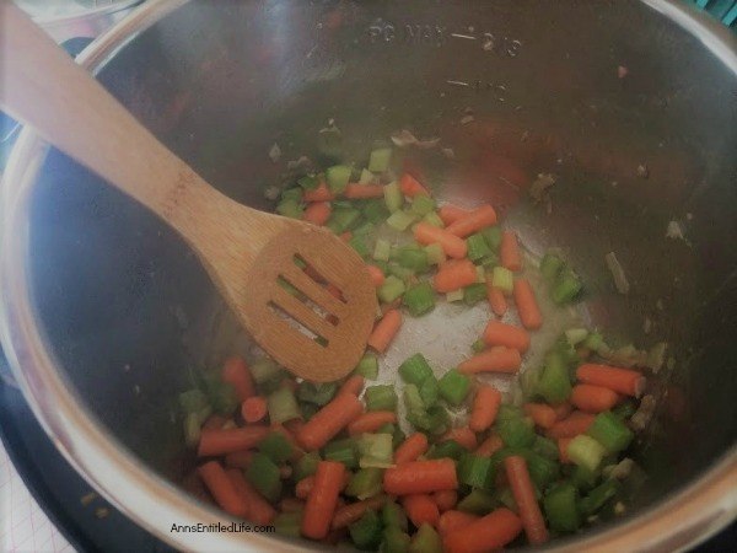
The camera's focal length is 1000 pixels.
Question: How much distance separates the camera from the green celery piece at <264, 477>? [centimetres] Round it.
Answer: 44 cm.

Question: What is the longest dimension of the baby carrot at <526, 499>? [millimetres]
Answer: Somewhere around 39 mm.

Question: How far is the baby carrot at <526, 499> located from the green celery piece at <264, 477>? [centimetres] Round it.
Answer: They're about 11 cm apart.

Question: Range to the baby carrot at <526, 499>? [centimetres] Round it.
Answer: The baby carrot at <526, 499> sits about 42 cm away.

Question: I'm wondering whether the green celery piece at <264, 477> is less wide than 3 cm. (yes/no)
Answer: yes

